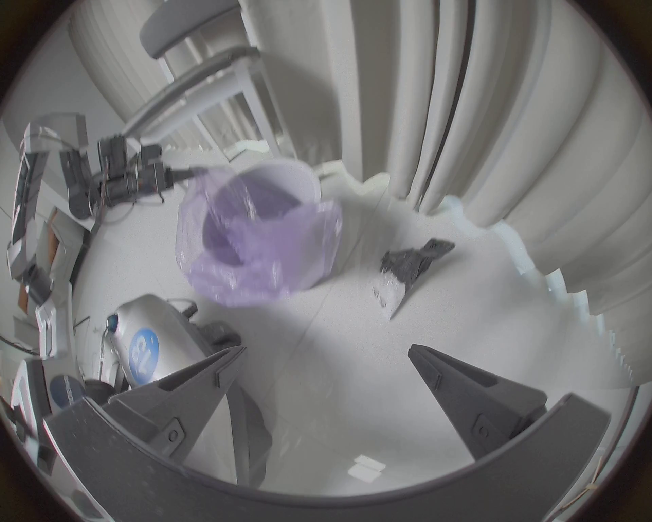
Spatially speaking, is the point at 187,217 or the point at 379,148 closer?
the point at 187,217

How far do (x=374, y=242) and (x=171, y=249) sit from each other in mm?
814

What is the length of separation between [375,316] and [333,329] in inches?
4.14

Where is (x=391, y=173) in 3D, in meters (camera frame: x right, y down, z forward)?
(0.180, -0.243, 0.436)

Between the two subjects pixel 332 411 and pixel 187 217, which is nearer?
pixel 187 217

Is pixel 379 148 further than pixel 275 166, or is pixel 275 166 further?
pixel 379 148

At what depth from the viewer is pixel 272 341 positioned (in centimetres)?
41.3

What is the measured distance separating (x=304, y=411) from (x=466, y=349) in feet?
1.36

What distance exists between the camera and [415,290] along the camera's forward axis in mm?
404

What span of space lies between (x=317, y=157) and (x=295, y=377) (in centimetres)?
66.6

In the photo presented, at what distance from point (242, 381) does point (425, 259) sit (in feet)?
1.69

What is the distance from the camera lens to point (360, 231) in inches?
19.19

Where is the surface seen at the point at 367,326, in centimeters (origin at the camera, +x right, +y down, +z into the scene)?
(9.8, 15.1, 39.4)

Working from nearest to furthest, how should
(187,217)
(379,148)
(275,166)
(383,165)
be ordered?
(187,217), (275,166), (379,148), (383,165)

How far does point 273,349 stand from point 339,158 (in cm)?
63.4

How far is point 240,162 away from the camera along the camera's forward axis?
28.94 inches

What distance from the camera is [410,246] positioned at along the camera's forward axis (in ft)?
1.46

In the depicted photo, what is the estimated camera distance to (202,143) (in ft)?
2.67

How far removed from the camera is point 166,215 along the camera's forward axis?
0.72 m

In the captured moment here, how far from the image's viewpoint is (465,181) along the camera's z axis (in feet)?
1.24

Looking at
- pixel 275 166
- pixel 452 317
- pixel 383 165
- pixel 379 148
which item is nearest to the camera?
pixel 275 166

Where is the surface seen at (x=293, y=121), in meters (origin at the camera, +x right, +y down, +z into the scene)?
(-0.094, -0.407, 0.423)

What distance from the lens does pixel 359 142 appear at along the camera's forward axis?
391mm
